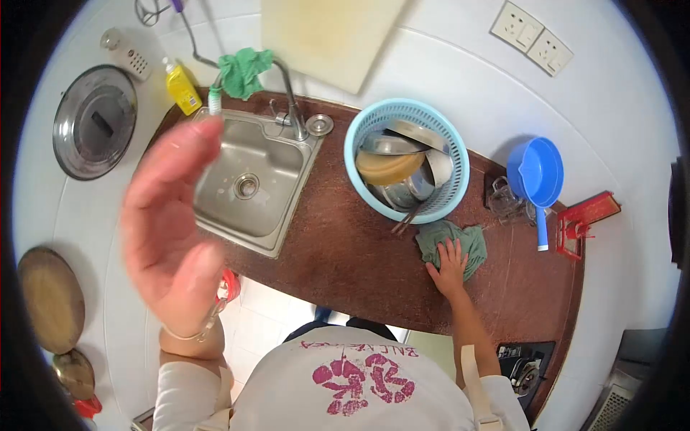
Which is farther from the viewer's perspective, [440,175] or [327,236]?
[327,236]

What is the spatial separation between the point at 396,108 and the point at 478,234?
0.42m

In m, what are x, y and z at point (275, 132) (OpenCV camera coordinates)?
(-0.235, -0.257, 0.638)

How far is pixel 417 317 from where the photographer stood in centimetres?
52.0

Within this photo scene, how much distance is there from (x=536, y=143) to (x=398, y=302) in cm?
58.7

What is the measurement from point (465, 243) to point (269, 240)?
0.54 meters

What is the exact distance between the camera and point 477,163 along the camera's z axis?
2.070 feet

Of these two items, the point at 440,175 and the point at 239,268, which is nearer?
the point at 440,175

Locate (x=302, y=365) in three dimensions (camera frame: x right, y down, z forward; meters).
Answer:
(-0.054, 0.176, 0.208)

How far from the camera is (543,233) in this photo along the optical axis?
384mm

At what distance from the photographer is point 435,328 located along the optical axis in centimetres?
51.6

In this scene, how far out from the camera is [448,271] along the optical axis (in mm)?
505

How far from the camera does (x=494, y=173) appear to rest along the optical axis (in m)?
0.62

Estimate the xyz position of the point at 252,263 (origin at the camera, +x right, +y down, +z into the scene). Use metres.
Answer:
(-0.257, 0.130, 0.537)

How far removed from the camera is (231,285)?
103.5 cm

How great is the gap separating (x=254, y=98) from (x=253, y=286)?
103.3 cm

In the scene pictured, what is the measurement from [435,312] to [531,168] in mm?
487

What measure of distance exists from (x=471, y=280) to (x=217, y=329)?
2.049 feet

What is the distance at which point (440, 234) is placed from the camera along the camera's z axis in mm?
555

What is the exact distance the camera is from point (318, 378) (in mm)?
197
